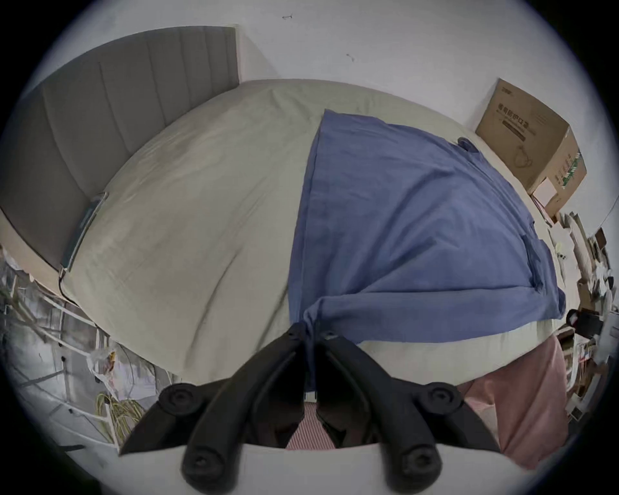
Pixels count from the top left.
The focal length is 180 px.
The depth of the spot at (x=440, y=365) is 4.7in.
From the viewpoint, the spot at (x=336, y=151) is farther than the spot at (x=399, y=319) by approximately 4.7in.
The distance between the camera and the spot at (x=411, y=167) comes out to 9.6in.
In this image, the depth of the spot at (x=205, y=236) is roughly 6.5in.
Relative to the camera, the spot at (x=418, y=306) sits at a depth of 5.3in.
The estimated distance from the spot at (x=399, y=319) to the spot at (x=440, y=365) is 2.8in.
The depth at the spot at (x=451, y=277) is 6.0in.
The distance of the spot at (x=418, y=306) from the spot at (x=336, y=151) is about 9.2in.
